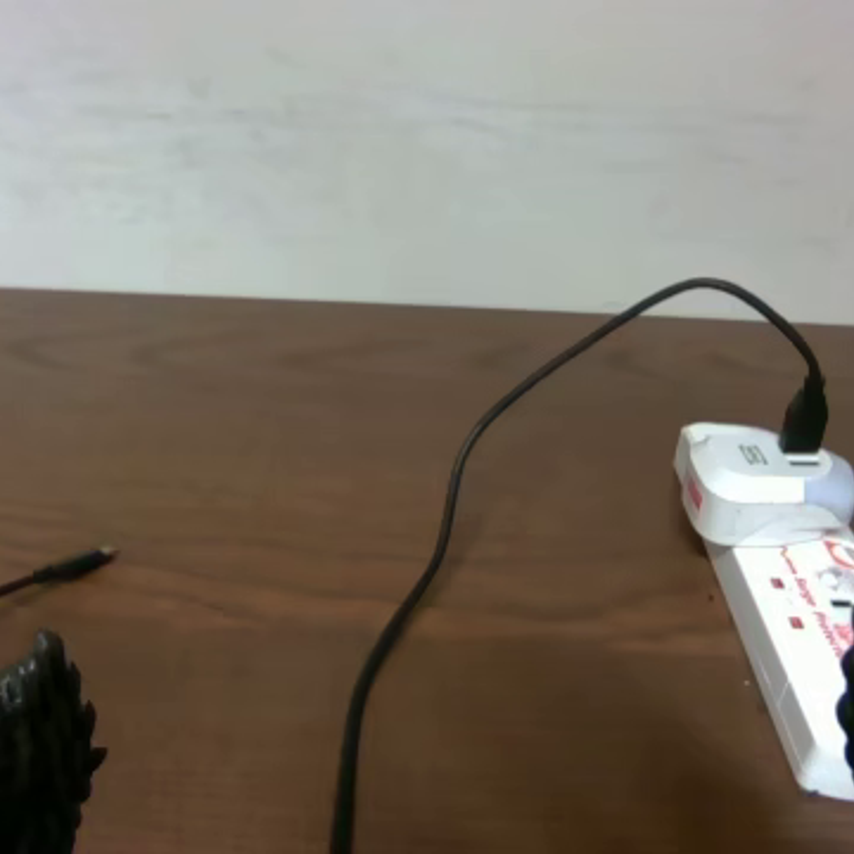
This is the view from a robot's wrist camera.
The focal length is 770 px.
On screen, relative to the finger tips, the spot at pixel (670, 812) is lower.
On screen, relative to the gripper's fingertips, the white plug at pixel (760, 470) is higher.
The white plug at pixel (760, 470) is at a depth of 12.9 in.
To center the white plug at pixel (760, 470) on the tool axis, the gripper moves 5.3 in right and 3.3 in down.
